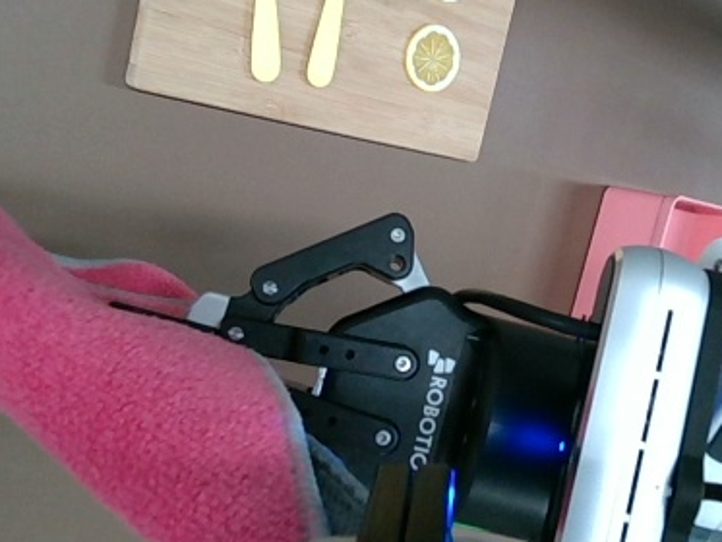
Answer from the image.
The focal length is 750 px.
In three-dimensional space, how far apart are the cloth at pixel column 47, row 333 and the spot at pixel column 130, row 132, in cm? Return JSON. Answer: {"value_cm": 36.6}
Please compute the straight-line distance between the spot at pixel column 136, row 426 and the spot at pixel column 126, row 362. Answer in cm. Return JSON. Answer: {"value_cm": 1.9}
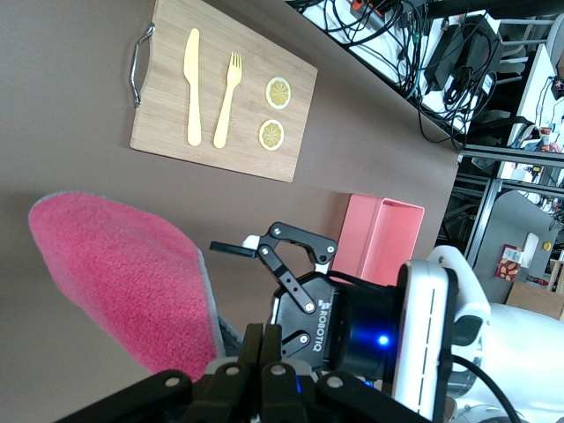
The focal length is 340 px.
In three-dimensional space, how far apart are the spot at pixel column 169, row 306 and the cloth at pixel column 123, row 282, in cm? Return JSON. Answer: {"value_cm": 3.6}
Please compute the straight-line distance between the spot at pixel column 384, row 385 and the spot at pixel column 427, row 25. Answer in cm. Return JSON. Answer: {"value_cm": 111.8}
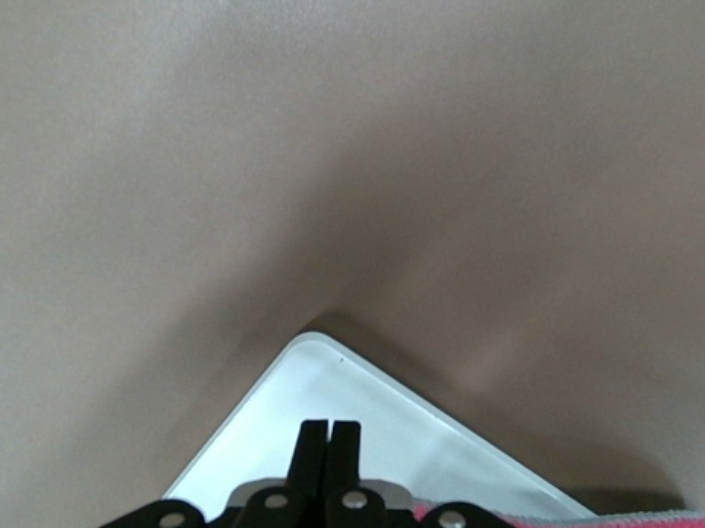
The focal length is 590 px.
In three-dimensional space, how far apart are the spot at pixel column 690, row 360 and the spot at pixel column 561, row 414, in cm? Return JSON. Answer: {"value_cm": 5.8}
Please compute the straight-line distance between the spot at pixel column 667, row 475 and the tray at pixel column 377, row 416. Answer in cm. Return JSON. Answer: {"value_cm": 13.7}
